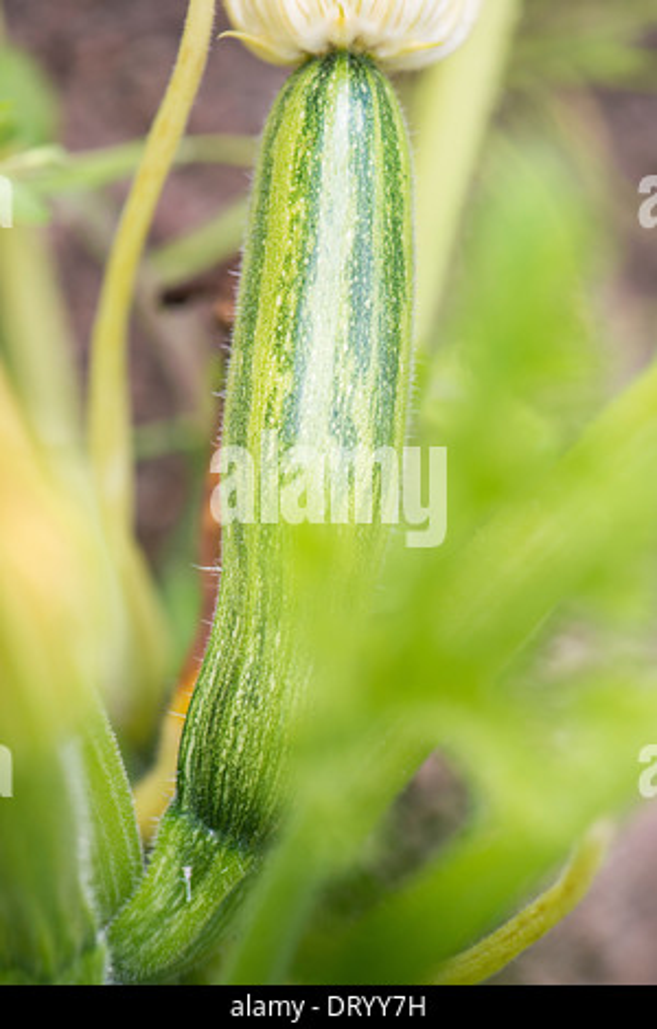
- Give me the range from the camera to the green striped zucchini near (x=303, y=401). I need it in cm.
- 37.0 centimetres
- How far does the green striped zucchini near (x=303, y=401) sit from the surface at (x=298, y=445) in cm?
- 1.0 centimetres
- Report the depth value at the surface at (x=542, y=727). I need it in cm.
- 27.4 centimetres
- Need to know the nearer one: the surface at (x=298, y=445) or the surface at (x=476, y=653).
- the surface at (x=476, y=653)
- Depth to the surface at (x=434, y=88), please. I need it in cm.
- 51.6 centimetres
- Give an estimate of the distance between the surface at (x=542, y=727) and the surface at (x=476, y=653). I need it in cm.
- 1.7 centimetres
